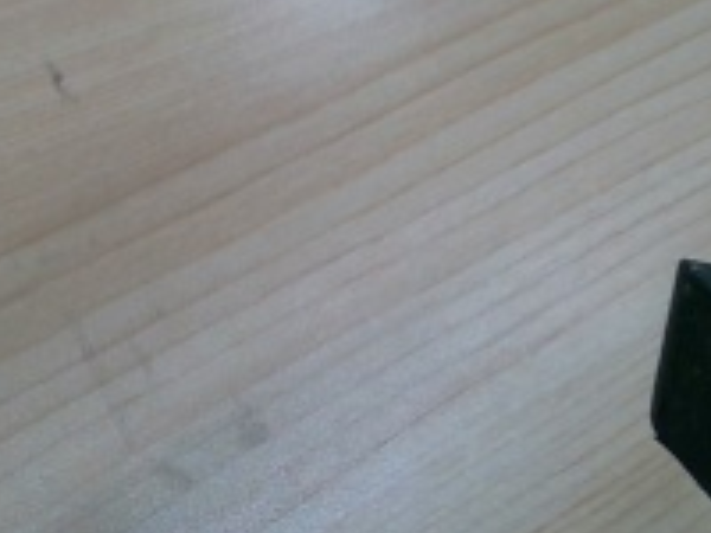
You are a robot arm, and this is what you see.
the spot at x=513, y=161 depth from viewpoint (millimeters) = 182
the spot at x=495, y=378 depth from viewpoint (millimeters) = 154
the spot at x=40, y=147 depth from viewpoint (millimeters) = 172
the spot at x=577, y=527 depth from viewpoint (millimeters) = 141
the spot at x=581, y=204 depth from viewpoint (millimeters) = 178
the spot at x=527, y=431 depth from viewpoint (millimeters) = 149
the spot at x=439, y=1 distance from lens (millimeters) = 208
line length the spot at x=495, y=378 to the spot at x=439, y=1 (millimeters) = 106
